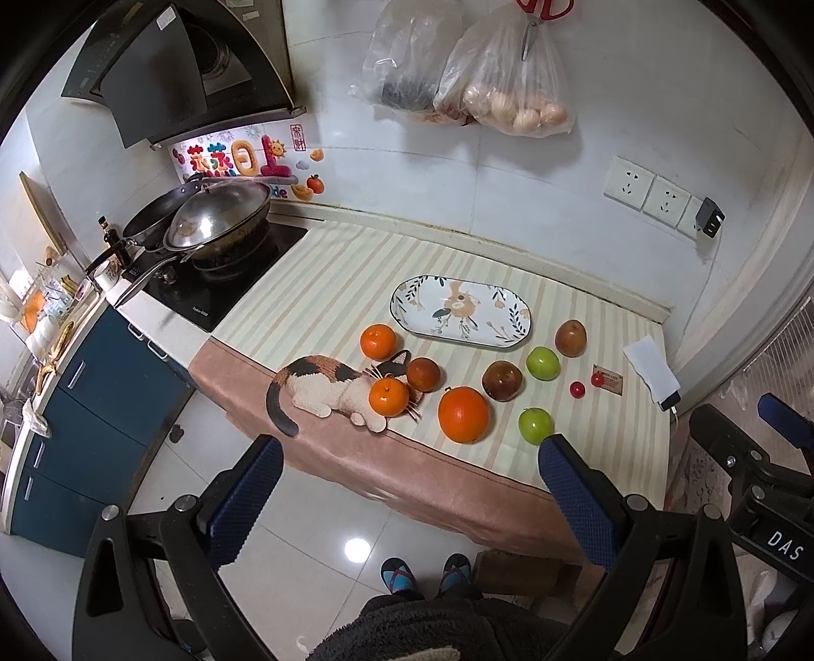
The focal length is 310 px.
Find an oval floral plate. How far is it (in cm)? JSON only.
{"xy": [433, 306], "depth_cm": 62.8}
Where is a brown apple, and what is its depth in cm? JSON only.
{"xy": [572, 338], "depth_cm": 52.3}
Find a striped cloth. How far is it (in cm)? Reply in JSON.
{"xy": [331, 285], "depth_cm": 68.2}
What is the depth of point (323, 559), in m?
0.96
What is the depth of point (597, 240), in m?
0.56
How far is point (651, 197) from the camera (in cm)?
41.6
